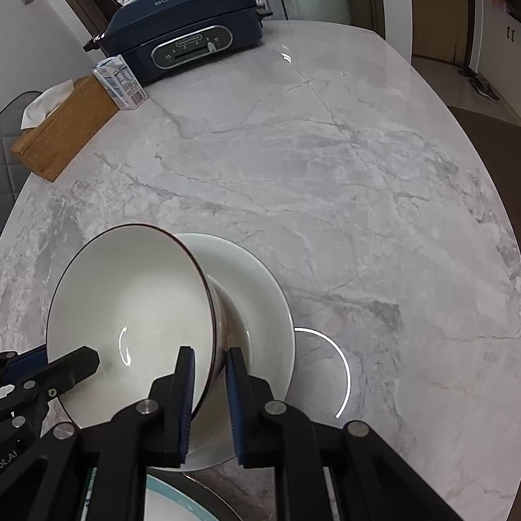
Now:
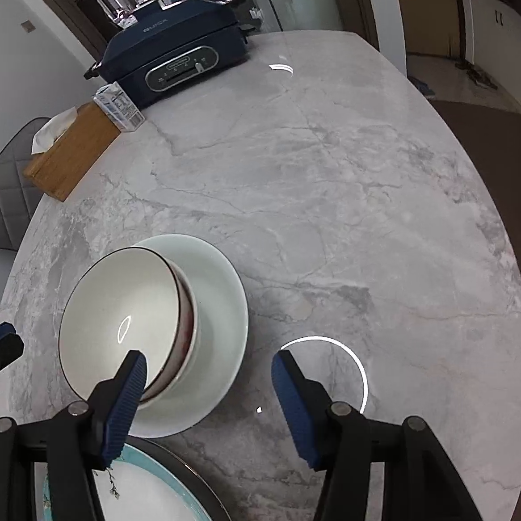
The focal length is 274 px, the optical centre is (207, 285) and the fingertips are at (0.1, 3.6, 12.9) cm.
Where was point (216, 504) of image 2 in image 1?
[237, 520]
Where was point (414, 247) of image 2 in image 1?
[442, 265]
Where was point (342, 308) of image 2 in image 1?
[373, 325]
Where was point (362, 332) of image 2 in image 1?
[391, 351]
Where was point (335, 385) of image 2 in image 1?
[363, 405]
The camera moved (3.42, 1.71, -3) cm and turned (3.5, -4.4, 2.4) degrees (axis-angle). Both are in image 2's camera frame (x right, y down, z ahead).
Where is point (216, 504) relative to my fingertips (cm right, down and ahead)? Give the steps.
Same point in image 1: (237, 520)
Lens distortion: too large to triangulate
Depth ≈ 14.6 cm
Right of the camera ≈ 0.7 cm
Down from the camera ≈ 15.2 cm
Offset = (right, down, depth) − fingertips = (0.7, 15.2, 14.6) − (0.1, 3.6, 12.9) = (0.6, 11.6, 1.7) cm
If I closed now, would that point be between the fingertips? no
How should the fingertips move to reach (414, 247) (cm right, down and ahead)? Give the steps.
Same point in image 1: (442, 265)
Lens distortion: too large to triangulate
Depth ≈ 18.5 cm
Right of the camera ≈ 17.9 cm
Down from the camera ≈ -3.3 cm
Offset = (right, down, depth) − fingertips = (17.9, -3.3, 18.5) − (0.1, 3.6, 12.9) = (17.8, -6.9, 5.6) cm
If I closed now, would that point be between the fingertips? no
